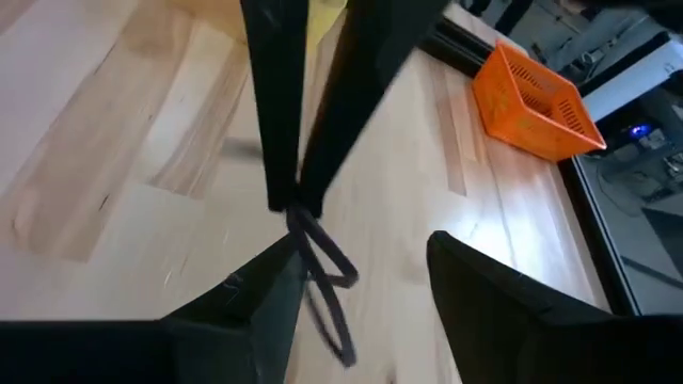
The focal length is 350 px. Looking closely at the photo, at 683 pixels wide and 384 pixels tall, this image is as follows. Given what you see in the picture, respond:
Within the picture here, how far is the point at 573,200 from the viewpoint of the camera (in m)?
0.424

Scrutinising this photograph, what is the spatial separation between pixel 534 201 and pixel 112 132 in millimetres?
394

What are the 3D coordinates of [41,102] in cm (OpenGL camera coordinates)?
(-15.9, 4.6, -18.3)

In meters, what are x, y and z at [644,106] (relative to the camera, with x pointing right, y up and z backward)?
(2.133, 0.578, -2.411)

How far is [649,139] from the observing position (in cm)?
259.6

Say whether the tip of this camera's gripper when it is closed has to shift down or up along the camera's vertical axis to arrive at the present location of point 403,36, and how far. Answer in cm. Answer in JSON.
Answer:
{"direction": "up", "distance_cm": 4.9}

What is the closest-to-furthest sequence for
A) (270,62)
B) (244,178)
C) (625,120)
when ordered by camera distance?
(270,62) → (244,178) → (625,120)

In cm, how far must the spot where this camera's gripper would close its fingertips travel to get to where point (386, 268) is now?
14.0

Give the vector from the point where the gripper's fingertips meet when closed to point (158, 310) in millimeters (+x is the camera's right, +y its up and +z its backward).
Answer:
(-97, -40, -55)

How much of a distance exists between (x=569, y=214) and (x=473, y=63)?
0.219 metres

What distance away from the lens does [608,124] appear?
2562 millimetres

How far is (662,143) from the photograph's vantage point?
2490 millimetres

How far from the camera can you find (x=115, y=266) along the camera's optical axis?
0.165 m

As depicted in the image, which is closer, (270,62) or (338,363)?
(270,62)

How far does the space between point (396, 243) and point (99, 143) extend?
0.646 feet

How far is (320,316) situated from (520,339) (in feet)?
0.502

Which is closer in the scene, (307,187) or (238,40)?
(307,187)

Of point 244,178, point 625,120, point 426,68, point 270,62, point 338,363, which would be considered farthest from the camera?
point 625,120

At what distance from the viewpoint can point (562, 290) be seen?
1.084ft

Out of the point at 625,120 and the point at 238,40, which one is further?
the point at 625,120

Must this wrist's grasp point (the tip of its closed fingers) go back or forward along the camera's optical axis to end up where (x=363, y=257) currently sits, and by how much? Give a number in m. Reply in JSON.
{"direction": "forward", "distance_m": 0.128}

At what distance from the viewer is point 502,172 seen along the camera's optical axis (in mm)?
379

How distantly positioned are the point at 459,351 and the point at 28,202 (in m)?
0.192

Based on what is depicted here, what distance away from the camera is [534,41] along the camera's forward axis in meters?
3.290

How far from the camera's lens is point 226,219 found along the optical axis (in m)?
0.203

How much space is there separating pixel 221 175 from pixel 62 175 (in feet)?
0.256

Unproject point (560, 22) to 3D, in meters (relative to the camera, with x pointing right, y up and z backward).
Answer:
(2.493, 1.867, -3.878)
